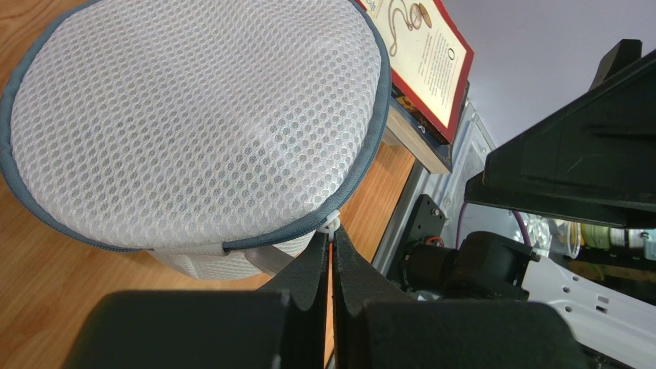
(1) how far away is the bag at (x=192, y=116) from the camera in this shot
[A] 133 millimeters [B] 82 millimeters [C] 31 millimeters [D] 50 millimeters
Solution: A
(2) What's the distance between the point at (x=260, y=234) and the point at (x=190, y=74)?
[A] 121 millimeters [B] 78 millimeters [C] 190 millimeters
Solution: B
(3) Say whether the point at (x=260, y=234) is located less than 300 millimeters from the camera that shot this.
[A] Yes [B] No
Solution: A
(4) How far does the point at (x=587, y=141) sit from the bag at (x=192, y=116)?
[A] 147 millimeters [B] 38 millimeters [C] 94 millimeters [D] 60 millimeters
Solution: A
